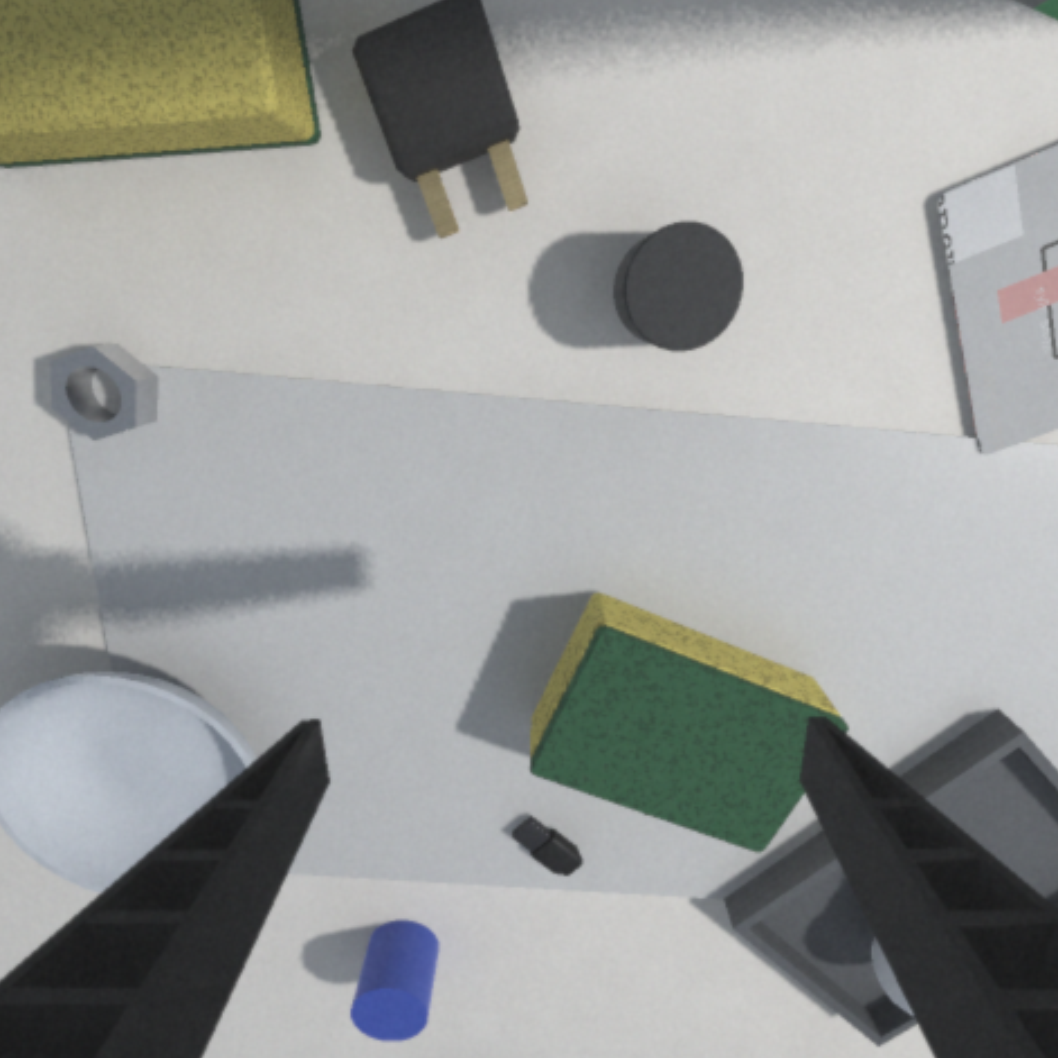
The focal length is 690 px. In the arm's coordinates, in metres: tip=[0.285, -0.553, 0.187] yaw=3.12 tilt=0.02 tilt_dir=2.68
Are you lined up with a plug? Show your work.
Plug: at (441, 97)
Where the gripper would land: (553, 539)
Gap right in the picture: about -0.029 m
Gap up in the picture: about 0.130 m
Picture right, in the arm's axes = (cos(yaw), sin(yaw)) = (cos(3.12), sin(3.12)) = (-1.000, 0.022)
Picture up, in the arm's axes = (-sin(yaw), cos(yaw)) = (-0.022, -1.000)
Move = gap right * picture right + gap up * picture up = -0.029 * (-1.000, 0.022) + 0.130 * (-0.022, -1.000) = (0.026, -0.131) m
New position = tip + move = (0.285, -0.553) + (0.026, -0.131) = (0.311, -0.684) m
Length of the move = sqrt(0.026^2 + (-0.131)^2) = 0.134 m
Lined up (within 0.02 m)? 0.134 >= 0.02, so no
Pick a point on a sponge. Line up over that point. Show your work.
Sponge: at (677, 724)
Where the gripper would land: (553, 539)
Gap right in the picture: about 0.042 m
Gap up in the picture: about -0.057 m
Picture right, in the arm's axes = (cos(yaw), sin(yaw)) = (cos(3.12), sin(3.12)) = (-1.000, 0.022)
Picture up, in the arm's axes = (-sin(yaw), cos(yaw)) = (-0.022, -1.000)
Move = gap right * picture right + gap up * picture up = 0.042 * (-1.000, 0.022) + (-0.057) * (-0.022, -1.000) = (-0.041, 0.058) m
New position = tip + move = (0.285, -0.553) + (-0.041, 0.058) = (0.244, -0.495) m
Length of the move = sqrt((-0.041)^2 + 0.058^2) = 0.071 m
Lined up before the move (within 0.02 m)? 0.071 >= 0.02, so no
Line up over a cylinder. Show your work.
Cylinder: at (679, 286)
Where the gripper would land: (553, 539)
Gap right in the picture: about 0.035 m
Gap up in the picture: about 0.083 m
Picture right, in the arm's axes = (cos(yaw), sin(yaw)) = (cos(3.12), sin(3.12)) = (-1.000, 0.022)
Picture up, in the arm's axes = (-sin(yaw), cos(yaw)) = (-0.022, -1.000)
Move = gap right * picture right + gap up * picture up = 0.035 * (-1.000, 0.022) + 0.083 * (-0.022, -1.000) = (-0.037, -0.082) m
New position = tip + move = (0.285, -0.553) + (-0.037, -0.082) = (0.248, -0.635) m
Length of the move = sqrt((-0.037)^2 + (-0.082)^2) = 0.090 m
Lined up before the move (within 0.02 m)? 0.090 >= 0.02, so no
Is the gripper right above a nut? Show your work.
Nut: at (84, 400)
Where the gripper would land: (553, 539)
Gap right in the picture: about -0.151 m
Gap up in the picture: about 0.052 m
Picture right, in the arm's axes = (cos(yaw), sin(yaw)) = (cos(3.12), sin(3.12)) = (-1.000, 0.022)
Picture up, in the arm's axes = (-sin(yaw), cos(yaw)) = (-0.022, -1.000)
Move = gap right * picture right + gap up * picture up = -0.151 * (-1.000, 0.022) + 0.052 * (-0.022, -1.000) = (0.150, -0.055) m
New position = tip + move = (0.285, -0.553) + (0.150, -0.055) = (0.435, -0.608) m
Length of the move = sqrt(0.150^2 + (-0.055)^2) = 0.160 m
Lined up (within 0.02 m)? 0.160 >= 0.02, so no
